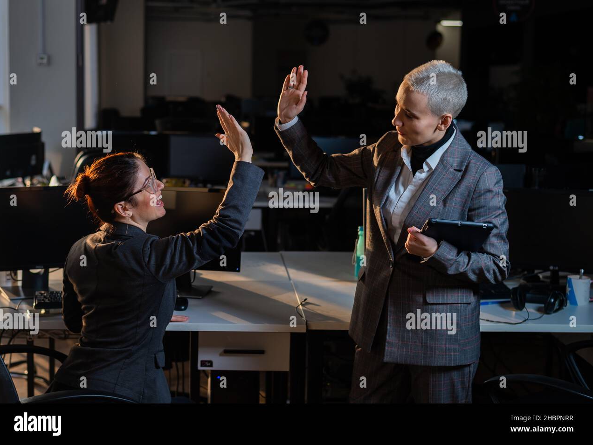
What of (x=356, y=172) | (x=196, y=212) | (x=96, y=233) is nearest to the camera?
(x=96, y=233)

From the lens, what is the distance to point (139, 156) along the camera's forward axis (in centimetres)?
191

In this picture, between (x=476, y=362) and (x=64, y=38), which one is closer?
(x=476, y=362)

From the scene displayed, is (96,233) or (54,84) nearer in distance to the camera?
(96,233)

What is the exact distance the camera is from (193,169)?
16.6 ft

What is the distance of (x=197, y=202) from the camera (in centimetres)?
273

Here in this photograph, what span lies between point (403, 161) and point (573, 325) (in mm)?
978

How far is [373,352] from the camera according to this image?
208 cm

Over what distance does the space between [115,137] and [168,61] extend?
10669 millimetres

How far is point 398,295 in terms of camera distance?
2.02 metres

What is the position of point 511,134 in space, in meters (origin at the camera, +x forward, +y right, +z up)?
(5.96, 1.88, 0.77)

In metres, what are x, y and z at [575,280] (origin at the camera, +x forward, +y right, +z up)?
(2.78, 1.14, -0.24)

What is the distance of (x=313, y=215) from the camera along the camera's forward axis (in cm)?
545

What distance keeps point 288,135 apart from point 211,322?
0.73 m

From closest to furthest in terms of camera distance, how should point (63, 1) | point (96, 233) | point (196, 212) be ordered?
point (96, 233)
point (196, 212)
point (63, 1)

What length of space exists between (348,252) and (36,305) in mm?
1747

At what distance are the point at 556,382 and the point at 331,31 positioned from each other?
1482 centimetres

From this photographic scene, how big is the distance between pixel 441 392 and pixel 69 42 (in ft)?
19.4

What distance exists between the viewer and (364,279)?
84.6 inches

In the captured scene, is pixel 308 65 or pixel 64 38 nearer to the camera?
pixel 64 38

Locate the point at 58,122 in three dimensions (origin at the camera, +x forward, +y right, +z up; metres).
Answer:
(6.87, -2.41, 1.01)

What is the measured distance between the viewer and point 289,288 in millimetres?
2904

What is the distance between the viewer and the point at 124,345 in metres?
1.83
